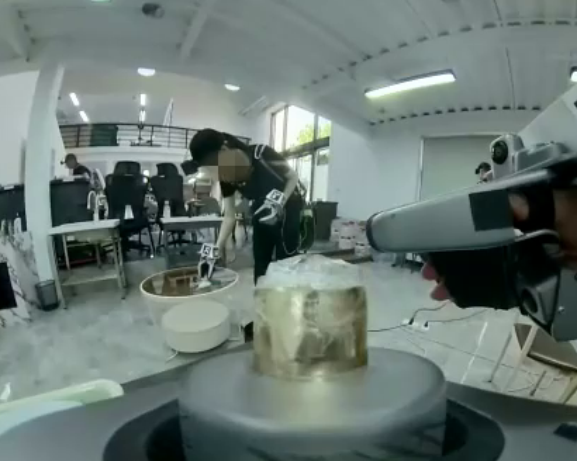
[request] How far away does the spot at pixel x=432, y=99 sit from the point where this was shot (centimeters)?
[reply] Maybe 318.4 cm.
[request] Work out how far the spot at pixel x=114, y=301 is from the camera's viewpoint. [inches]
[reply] Roughly 77.7 in.
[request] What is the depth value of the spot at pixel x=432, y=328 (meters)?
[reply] It's roughly 1.664 m from the lens.
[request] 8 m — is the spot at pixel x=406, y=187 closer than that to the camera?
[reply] yes
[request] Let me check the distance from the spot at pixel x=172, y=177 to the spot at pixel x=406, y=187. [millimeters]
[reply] Roughly 4520 mm.
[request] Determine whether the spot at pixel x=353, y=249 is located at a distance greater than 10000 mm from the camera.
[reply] no
